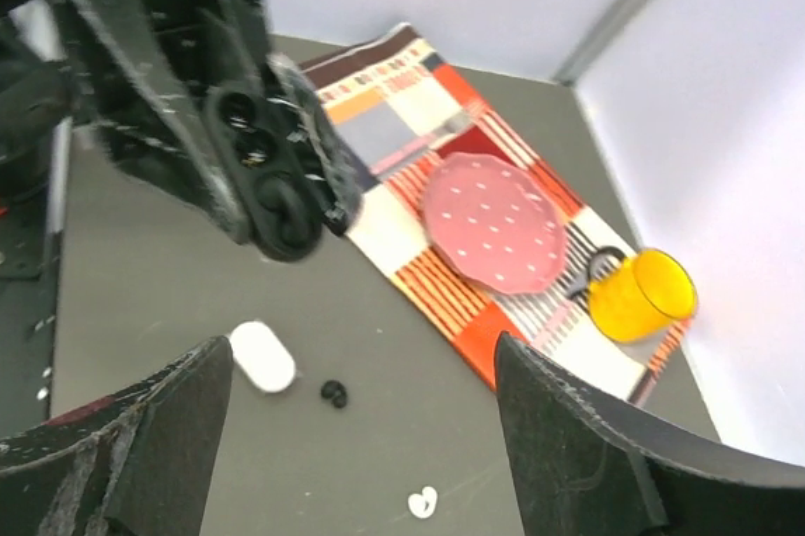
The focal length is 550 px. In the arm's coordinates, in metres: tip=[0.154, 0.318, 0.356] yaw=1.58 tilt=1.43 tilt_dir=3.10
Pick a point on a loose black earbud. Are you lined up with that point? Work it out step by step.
Loose black earbud: at (333, 393)
Where the gripper would land if it went straight down: (198, 514)
Gap right in the image: about 0.100 m
Gap up in the image: about 0.106 m
Image right, in the arm's axes = (cos(yaw), sin(yaw)) = (cos(1.58), sin(1.58)) = (-0.009, 1.000)
Image up, in the arm's axes = (-sin(yaw), cos(yaw)) = (-1.000, -0.009)
Move = gap right * image right + gap up * image up = 0.100 * (-0.009, 1.000) + 0.106 * (-1.000, -0.009) = (-0.107, 0.099) m
Target = tip + move = (0.154, 0.318) + (-0.107, 0.099) = (0.047, 0.417) m
Length of the move = sqrt((-0.107)^2 + 0.099^2) = 0.146 m
Lined up (within 0.02 m)? 0.146 >= 0.02, so no
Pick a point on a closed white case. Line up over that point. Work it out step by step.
Closed white case: at (264, 357)
Where the gripper would land if it went straight down: (198, 514)
Gap right in the image: about 0.032 m
Gap up in the image: about 0.125 m
Image right, in the arm's axes = (cos(yaw), sin(yaw)) = (cos(1.58), sin(1.58)) = (-0.009, 1.000)
Image up, in the arm's axes = (-sin(yaw), cos(yaw)) = (-1.000, -0.009)
Move = gap right * image right + gap up * image up = 0.032 * (-0.009, 1.000) + 0.125 * (-1.000, -0.009) = (-0.125, 0.031) m
Target = tip + move = (0.154, 0.318) + (-0.125, 0.031) = (0.029, 0.349) m
Length of the move = sqrt((-0.125)^2 + 0.031^2) = 0.129 m
Lined up to begin with (within 0.02 m)? 0.129 >= 0.02, so no
